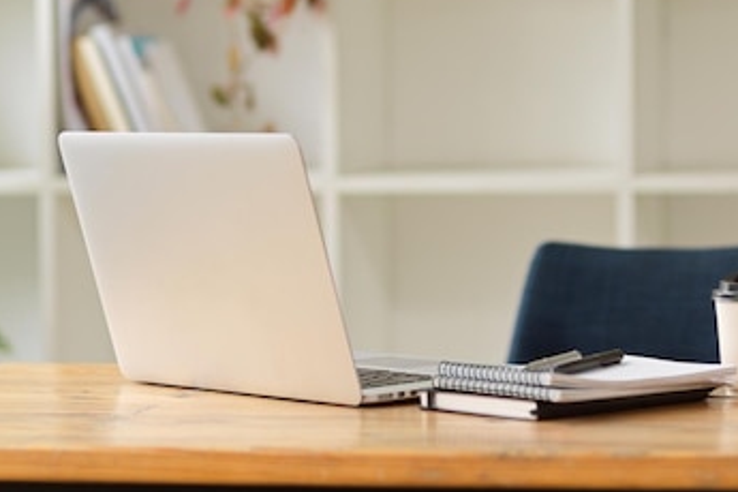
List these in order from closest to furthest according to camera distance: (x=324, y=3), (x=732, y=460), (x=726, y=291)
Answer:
1. (x=732, y=460)
2. (x=726, y=291)
3. (x=324, y=3)

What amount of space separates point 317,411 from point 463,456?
457 mm

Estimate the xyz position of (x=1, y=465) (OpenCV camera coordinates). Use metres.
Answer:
(-0.32, 0.19, 2.62)

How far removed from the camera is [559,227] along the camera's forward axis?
5899 millimetres

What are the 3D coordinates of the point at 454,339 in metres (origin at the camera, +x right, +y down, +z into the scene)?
(0.17, 0.18, 5.95)

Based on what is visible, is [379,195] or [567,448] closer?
[567,448]

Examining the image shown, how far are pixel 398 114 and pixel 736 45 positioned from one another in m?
0.67

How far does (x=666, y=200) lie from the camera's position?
18.9 ft

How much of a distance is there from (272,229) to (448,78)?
2973 millimetres

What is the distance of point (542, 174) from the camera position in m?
5.53

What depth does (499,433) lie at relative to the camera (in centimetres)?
272

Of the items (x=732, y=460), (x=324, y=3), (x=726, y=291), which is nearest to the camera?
(x=732, y=460)

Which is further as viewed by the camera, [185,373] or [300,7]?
[300,7]

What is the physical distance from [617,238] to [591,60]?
51 centimetres

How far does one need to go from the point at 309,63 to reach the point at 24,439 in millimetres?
3329

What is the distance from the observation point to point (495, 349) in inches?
234

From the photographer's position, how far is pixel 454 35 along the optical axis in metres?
5.89

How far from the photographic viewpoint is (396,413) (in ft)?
9.62

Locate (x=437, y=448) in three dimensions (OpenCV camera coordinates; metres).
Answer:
(0.06, 0.17, 2.57)

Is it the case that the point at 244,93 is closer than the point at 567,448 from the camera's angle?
No

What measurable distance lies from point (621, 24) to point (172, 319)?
7.28 ft

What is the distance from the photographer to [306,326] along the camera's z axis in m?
2.97

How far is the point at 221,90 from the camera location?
579cm
